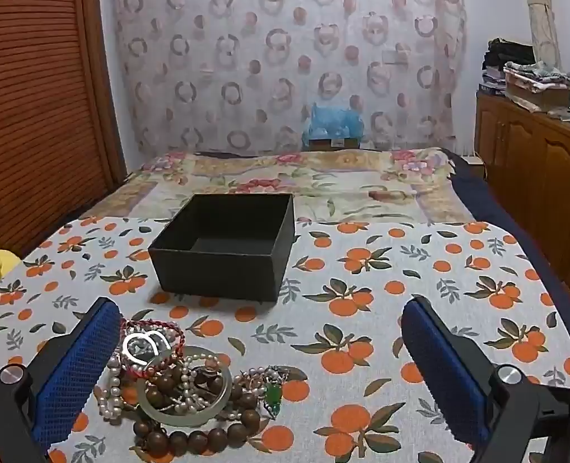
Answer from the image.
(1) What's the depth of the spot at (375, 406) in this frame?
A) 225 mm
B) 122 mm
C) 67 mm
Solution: A
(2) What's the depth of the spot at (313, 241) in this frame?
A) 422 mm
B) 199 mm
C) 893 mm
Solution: A
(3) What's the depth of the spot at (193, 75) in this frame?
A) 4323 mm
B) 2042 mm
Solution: B
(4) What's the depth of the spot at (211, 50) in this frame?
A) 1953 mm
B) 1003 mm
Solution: A
